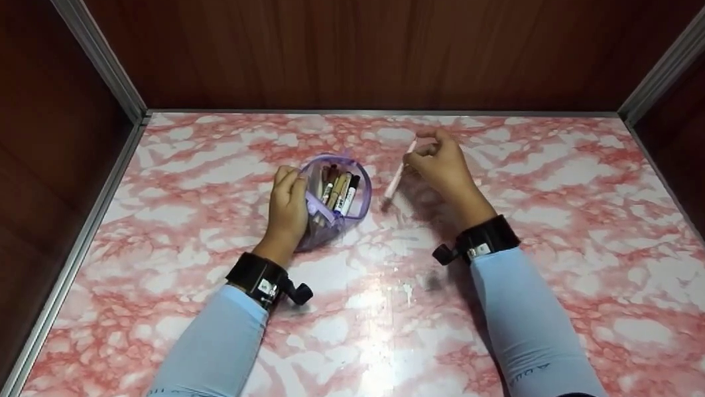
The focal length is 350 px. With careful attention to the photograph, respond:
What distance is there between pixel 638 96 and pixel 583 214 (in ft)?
1.253

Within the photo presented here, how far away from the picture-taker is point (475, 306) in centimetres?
57.4

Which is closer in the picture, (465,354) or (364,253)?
(465,354)

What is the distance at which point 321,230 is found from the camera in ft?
1.977

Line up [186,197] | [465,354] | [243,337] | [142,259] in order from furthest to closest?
[186,197], [142,259], [465,354], [243,337]

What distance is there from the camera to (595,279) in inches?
23.83

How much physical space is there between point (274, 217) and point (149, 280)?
24.0cm

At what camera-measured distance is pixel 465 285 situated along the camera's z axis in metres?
0.592

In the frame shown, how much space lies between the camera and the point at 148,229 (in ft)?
2.091

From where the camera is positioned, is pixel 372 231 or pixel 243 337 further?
pixel 372 231

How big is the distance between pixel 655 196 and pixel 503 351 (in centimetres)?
48.9

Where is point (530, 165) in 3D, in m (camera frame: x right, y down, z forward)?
(0.374, -0.069, 0.744)

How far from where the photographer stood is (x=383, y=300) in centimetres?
57.5

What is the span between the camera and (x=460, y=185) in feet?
1.829

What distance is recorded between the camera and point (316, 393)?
1.642 ft

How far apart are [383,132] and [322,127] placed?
0.139m

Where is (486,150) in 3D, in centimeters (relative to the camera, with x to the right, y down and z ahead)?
(29.2, -10.4, 76.5)

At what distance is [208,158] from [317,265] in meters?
0.343

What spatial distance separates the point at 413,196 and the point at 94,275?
0.587 metres

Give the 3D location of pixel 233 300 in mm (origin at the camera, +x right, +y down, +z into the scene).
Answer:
(-171, 145, 500)

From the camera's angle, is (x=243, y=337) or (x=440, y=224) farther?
(x=440, y=224)

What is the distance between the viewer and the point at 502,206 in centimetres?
68.6

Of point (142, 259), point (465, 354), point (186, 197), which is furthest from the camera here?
point (186, 197)
